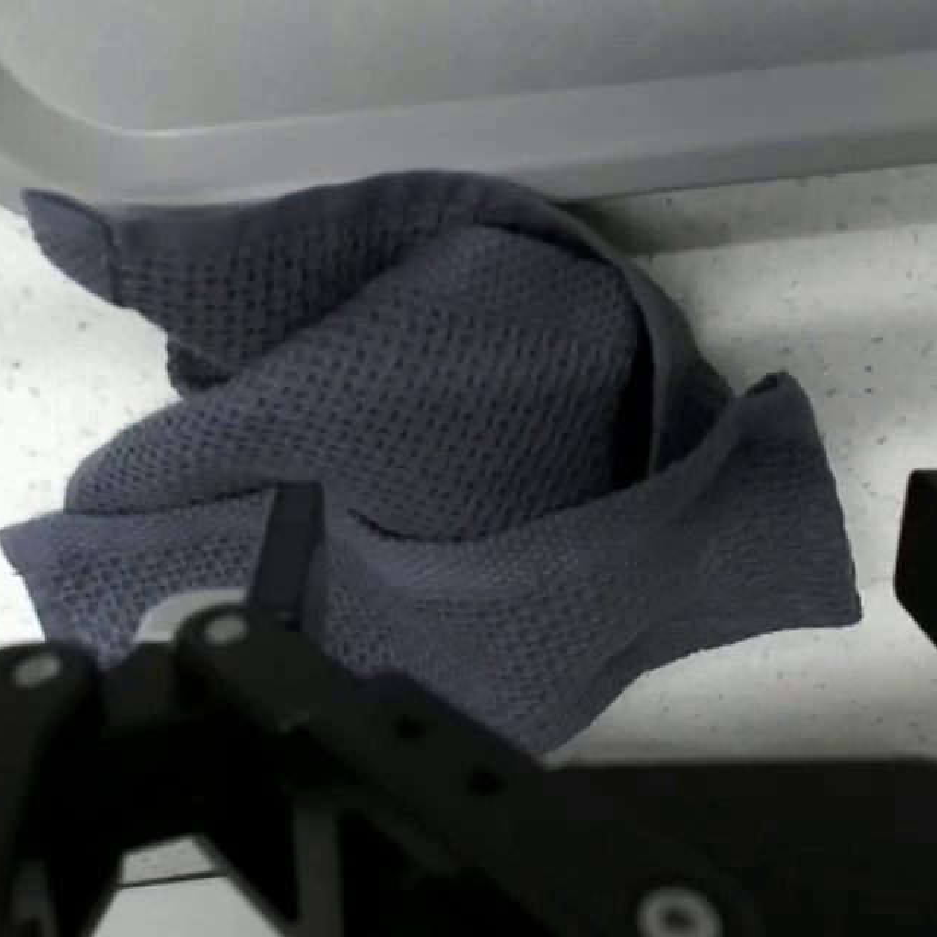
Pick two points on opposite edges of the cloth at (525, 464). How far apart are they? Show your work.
Physical span ~ 18.2 cm
Edges: (119, 434), (833, 487)
Apparent span = sqrt((833 - 119)**2 + (487 - 434)**2) = 716 px
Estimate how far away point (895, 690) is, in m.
0.365
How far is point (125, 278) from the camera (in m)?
0.214
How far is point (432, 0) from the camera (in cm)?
22.8
